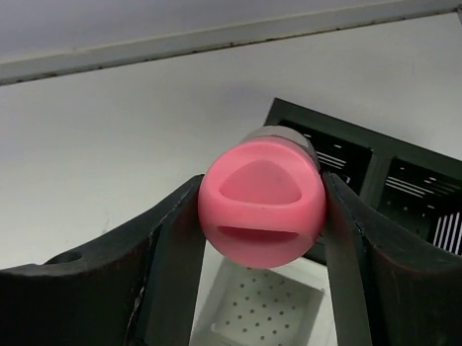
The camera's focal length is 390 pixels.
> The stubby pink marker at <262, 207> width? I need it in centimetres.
4.2 cm
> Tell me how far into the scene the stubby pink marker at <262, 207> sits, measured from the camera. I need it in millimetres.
126 mm
